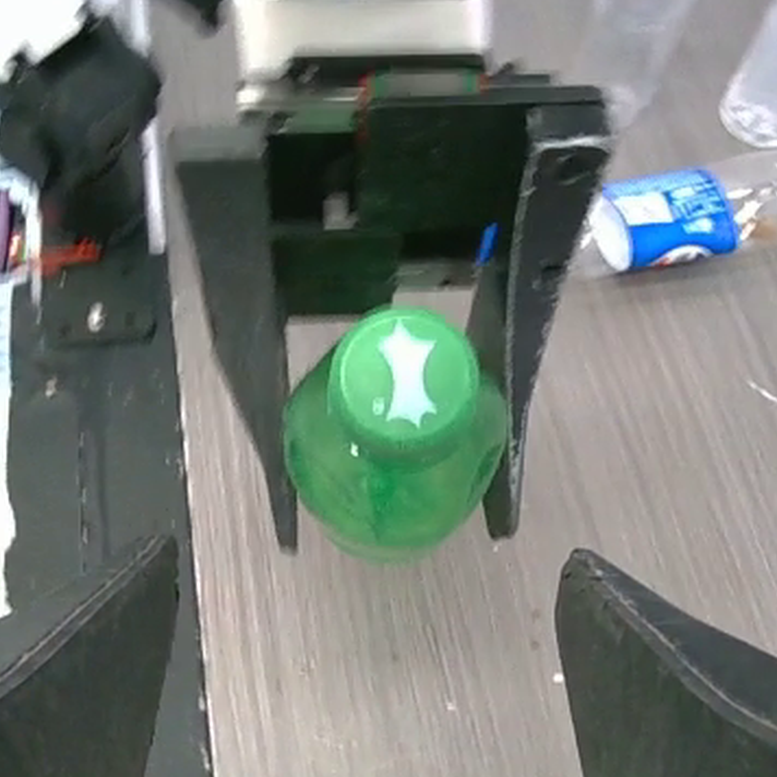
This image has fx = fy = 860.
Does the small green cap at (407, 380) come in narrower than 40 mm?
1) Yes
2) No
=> 1) Yes
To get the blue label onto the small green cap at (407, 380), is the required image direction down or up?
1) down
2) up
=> 1) down
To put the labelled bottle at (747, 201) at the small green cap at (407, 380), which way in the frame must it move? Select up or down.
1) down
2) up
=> 1) down
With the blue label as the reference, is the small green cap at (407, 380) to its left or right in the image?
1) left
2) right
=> 1) left
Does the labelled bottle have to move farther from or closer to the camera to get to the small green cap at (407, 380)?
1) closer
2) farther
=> 1) closer
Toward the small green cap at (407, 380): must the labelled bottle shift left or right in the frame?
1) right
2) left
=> 2) left
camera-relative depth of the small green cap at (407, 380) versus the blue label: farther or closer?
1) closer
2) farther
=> 1) closer
